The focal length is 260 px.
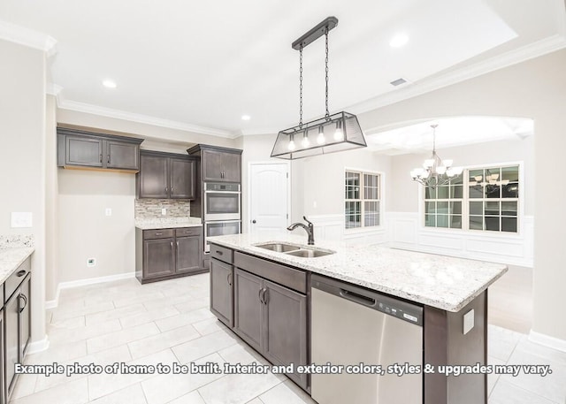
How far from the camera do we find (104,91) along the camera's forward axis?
11.5ft

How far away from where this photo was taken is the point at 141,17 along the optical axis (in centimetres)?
214

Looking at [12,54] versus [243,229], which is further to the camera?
[243,229]

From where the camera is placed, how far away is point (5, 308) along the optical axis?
1598 millimetres

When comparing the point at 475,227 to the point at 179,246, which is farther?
the point at 475,227

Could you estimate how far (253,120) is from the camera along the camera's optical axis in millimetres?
4812

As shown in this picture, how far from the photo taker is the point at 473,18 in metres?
2.08

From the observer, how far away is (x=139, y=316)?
3104 mm

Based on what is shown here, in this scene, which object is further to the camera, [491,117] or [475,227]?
[475,227]

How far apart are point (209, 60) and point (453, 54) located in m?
2.45

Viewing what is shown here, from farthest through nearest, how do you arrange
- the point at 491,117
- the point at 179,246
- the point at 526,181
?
1. the point at 526,181
2. the point at 179,246
3. the point at 491,117

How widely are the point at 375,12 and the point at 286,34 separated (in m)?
0.75

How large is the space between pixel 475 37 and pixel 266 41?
1.85 meters

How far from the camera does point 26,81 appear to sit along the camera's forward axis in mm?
2307

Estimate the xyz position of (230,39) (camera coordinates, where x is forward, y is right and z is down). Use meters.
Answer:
(2.45, -0.49, -1.50)

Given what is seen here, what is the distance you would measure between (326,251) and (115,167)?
3666 millimetres

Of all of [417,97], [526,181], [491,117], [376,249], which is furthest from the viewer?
[526,181]

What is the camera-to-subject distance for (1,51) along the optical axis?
225 centimetres

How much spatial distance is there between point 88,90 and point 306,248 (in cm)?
352

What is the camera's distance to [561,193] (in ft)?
7.95

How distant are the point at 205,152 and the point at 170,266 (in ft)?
6.81

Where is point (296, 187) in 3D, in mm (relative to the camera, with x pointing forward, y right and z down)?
(5234, 271, -280)

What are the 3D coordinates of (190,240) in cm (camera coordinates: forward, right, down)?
(465, -162, 67)
